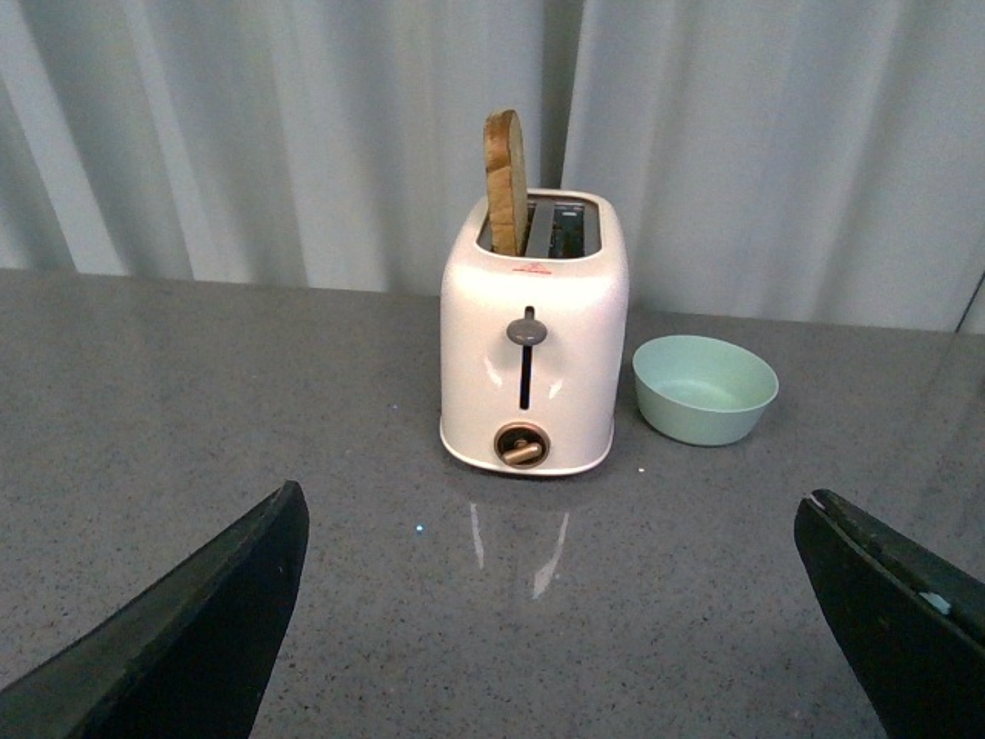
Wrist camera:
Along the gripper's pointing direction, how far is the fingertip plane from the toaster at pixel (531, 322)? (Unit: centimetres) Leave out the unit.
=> 25.6
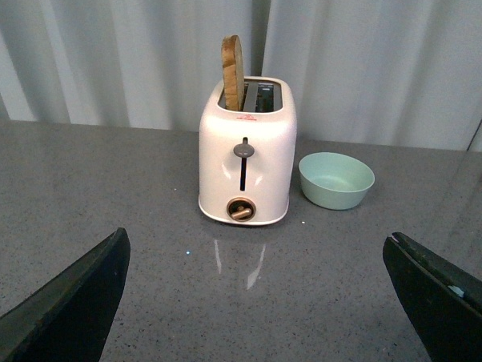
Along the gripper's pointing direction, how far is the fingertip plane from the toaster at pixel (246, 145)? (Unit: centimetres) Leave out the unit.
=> 25.5
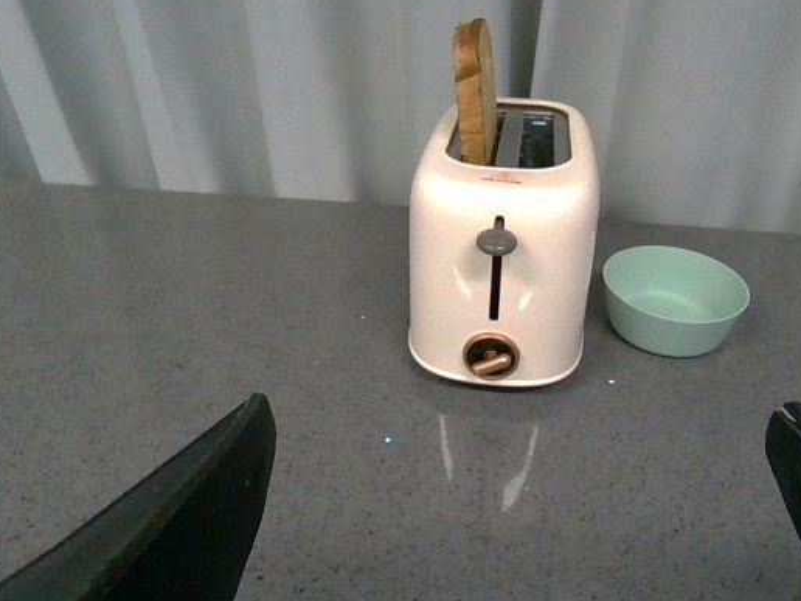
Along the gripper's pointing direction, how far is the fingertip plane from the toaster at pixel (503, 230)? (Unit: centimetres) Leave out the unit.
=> 26.0
